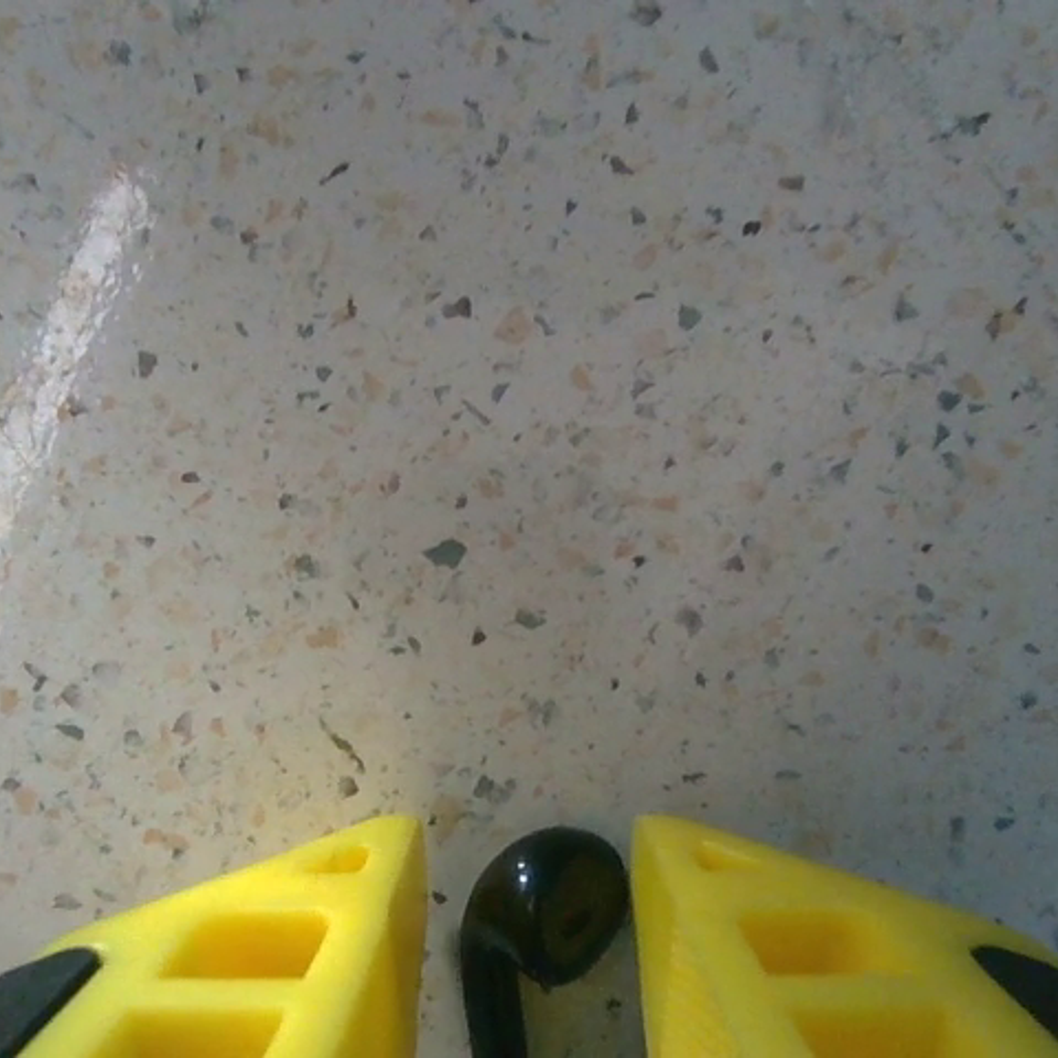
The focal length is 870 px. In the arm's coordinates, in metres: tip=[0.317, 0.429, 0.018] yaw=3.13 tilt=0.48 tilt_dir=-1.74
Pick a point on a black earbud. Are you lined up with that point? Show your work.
Black earbud: at (547, 900)
Spot straight below the gripper: (527, 858)
Gap right in the picture ~ 0.002 m
Gap up in the picture ~ -0.003 m
Picture right, in the arm's axes = (cos(yaw), sin(yaw)) = (cos(3.13), sin(3.13)) = (-1.000, 0.012)
Picture up, in the arm's axes = (-sin(yaw), cos(yaw)) = (-0.012, -1.000)
Move = gap right * picture right + gap up * picture up = 0.002 * (-1.000, 0.012) + (-0.003) * (-0.012, -1.000) = (-0.002, 0.003) m
Target = tip + move = (0.317, 0.429) + (-0.002, 0.003) = (0.315, 0.432) m
Distance to move = sqrt((-0.002)**2 + 0.003**2) = 0.004 m
Lined up (within 0.02 m)? 0.004 < 0.02, so yes
